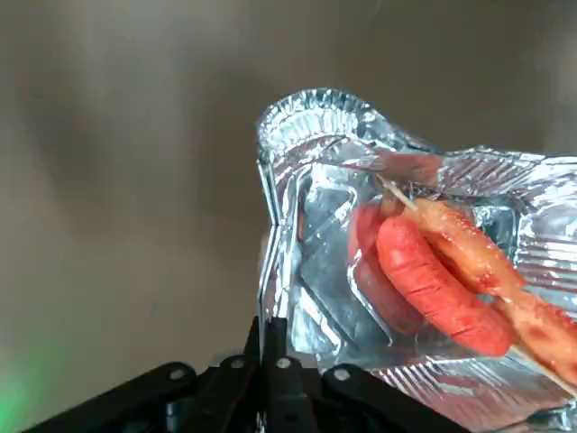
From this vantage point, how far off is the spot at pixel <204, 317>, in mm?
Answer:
296 millimeters.
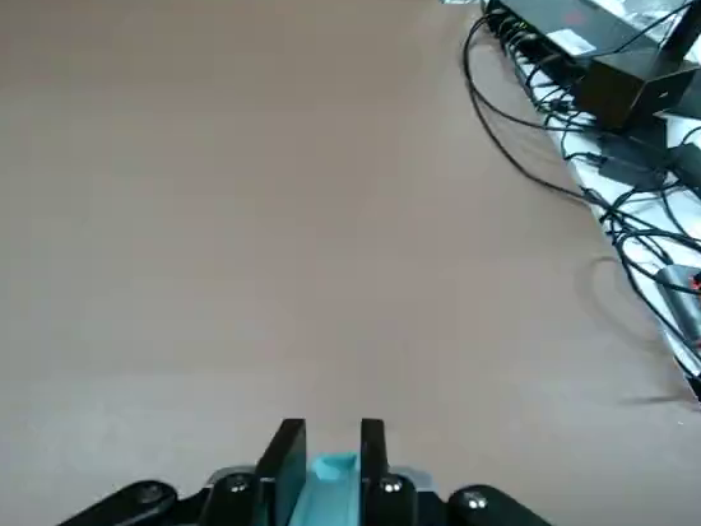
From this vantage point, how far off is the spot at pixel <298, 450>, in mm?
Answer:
143 millimeters.
